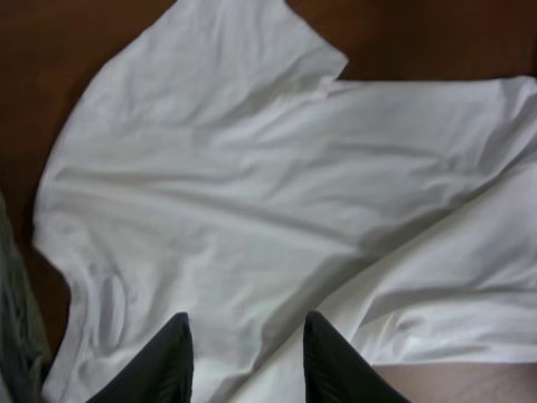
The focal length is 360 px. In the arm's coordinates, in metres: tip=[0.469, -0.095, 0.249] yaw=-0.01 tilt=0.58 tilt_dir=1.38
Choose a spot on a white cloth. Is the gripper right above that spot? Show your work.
White cloth: pixel (265, 190)
Spot straight below the gripper: (217, 267)
Gap right in the picture ≈ 0.046 m
Gap up in the picture ≈ 0.076 m
Picture right, in the arm's axes = (cos(yaw), sin(yaw)) = (cos(-0.01), sin(-0.01)) = (1.000, -0.010)
Picture up, in the arm's axes = (-sin(yaw), cos(yaw)) = (0.010, 1.000)
Move = gap right × picture right + gap up × picture up = 0.046 × (1.000, -0.010) + 0.076 × (0.010, 1.000) = (0.047, 0.076) m
New position = tip + move = (0.469, -0.095) + (0.047, 0.076) = (0.516, -0.019) m
Length of the move = √(0.047² + 0.076²) = 0.089 m
Lined up (within 0.02 m)? 0.089 ≥ 0.02, so no
